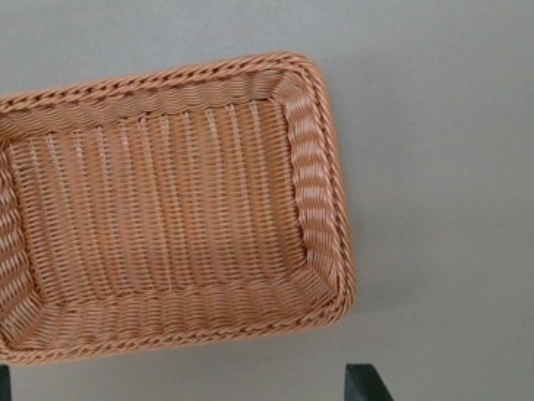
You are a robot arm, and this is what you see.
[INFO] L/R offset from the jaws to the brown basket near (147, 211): Left: 0.06 metres
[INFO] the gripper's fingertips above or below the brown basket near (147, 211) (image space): Below
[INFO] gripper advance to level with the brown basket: 0.40 metres
